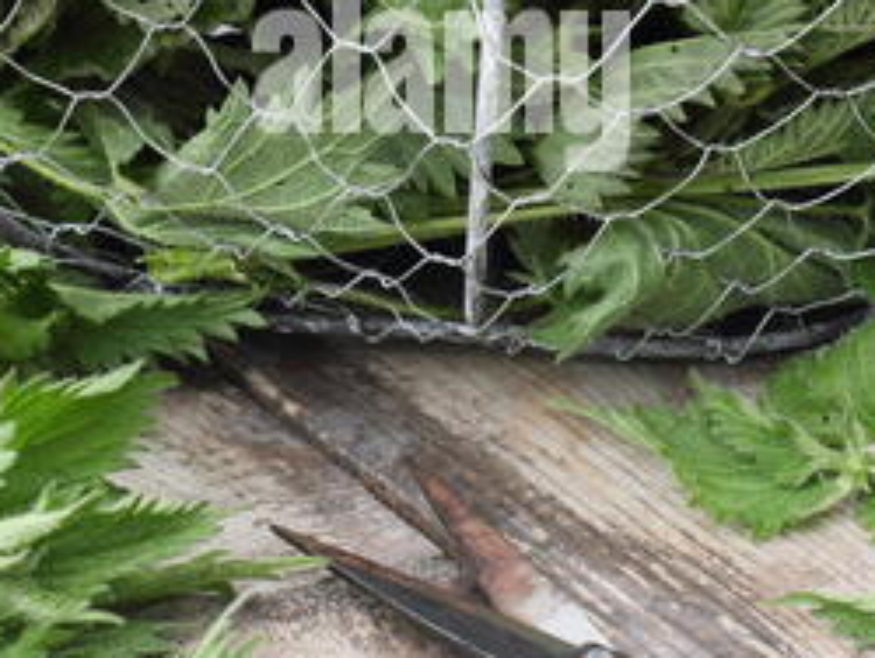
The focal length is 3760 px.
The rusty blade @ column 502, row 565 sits 90.9 centimetres from the camera.
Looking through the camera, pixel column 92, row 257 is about 100.7 centimetres away.
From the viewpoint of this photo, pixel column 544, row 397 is 99.1 centimetres away.
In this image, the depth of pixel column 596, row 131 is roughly 94.1 centimetres.
